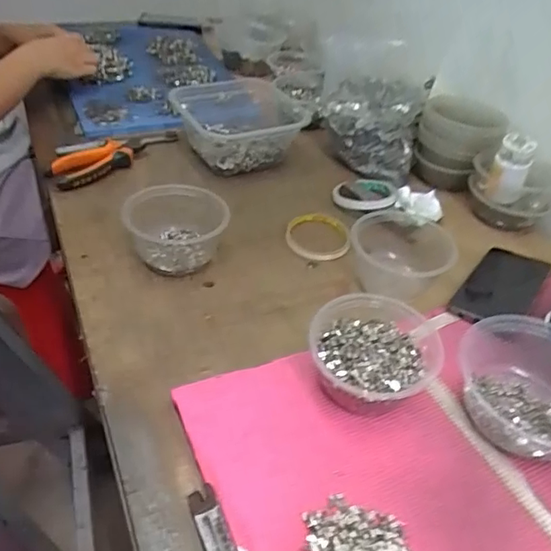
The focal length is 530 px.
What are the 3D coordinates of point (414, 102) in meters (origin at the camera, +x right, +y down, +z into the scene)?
(0.205, -0.254, 0.773)

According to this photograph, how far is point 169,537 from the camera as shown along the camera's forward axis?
1.263ft

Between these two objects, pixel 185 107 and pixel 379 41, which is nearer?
pixel 379 41

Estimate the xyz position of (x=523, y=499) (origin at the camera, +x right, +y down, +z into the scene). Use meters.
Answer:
(0.196, 0.178, 0.417)

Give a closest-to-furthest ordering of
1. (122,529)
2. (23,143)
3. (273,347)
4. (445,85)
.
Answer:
(273,347), (445,85), (23,143), (122,529)

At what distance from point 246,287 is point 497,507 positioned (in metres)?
0.319

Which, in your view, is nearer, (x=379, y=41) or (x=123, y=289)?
(x=123, y=289)

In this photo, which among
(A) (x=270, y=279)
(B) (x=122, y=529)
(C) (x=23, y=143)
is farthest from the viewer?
(B) (x=122, y=529)

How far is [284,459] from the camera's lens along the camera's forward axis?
16.89 inches

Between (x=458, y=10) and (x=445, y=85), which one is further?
(x=445, y=85)

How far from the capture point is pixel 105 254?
1.979 ft

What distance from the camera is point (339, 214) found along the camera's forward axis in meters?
0.702

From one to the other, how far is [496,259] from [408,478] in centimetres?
40.0

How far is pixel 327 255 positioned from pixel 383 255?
0.067 metres

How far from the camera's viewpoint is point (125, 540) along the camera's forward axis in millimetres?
1087

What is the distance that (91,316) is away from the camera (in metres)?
0.545

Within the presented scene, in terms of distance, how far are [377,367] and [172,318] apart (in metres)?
0.219

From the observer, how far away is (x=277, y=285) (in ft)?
1.941

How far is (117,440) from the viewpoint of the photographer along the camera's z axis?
0.437 m

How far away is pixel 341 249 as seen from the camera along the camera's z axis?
64.8cm

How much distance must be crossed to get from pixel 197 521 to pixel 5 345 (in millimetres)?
570

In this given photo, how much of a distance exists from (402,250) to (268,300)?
7.61 inches

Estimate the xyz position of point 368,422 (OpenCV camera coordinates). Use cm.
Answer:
(8.1, 12.9, 45.8)
